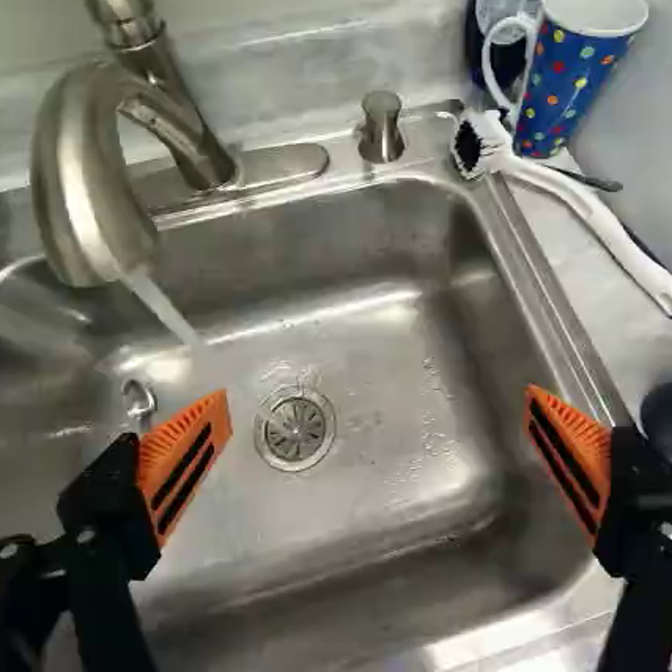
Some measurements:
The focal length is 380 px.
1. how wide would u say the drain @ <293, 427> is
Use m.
Probably around 0.110 meters.
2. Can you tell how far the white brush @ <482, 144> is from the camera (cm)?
Somewhere near 37.3 centimeters.
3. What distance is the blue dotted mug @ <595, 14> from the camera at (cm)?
Depth: 31.5 centimeters.
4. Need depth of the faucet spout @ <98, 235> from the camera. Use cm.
Approximately 17.4 centimeters.
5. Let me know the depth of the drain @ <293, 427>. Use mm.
523 millimeters, roughly.
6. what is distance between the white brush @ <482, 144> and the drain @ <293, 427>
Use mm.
About 423 millimeters.
